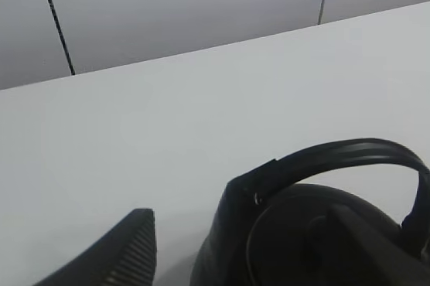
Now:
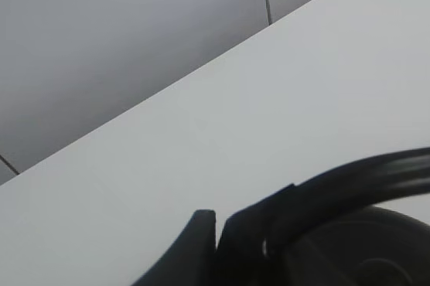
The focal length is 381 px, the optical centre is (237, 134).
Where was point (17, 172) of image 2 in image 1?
[73, 72]
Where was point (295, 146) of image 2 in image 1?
[323, 106]
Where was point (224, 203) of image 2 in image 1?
[255, 129]
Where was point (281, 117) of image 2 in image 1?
[316, 84]
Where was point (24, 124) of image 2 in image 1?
[97, 30]
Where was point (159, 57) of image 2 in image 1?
[221, 15]
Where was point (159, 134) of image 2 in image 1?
[209, 71]
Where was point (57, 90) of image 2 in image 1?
[133, 12]
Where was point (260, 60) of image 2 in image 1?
[306, 41]
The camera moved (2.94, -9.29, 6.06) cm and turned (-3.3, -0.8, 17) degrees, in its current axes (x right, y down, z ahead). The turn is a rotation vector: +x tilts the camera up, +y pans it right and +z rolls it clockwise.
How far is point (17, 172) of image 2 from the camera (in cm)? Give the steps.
Same point in image 1: (73, 72)
Lens distortion: small
With the camera's turn undone = (73, 72) rotated by (3.3, 0.8, -17) degrees = (64, 100)
Disparity in y = 100 - 172 = -72 px
Pixels from centre = 100 - 134 = -34 px
Depth = (focal length * move down - pixels from centre * move ahead) / disparity = (381 * (-9.29) - (-34) * 6.06) / (-72) = (-3539.49 - (-206.04)) / (-72) = -3333.45 / (-72) = 46.3 cm
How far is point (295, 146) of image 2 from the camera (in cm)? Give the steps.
Same point in image 1: (323, 106)
Lens distortion: small
With the camera's turn undone = (323, 106) rotated by (3.3, 0.8, -17) degrees = (314, 59)
Disparity in y = 59 - 146 = -87 px
Pixels from centre = 59 - 134 = -75 px
Depth = (focal length * move down - pixels from centre * move ahead) / disparity = (381 * (-9.29) - (-75) * 6.06) / (-87) = (-3539.49 - (-454.5)) / (-87) = -3084.99 / (-87) = 35.5 cm
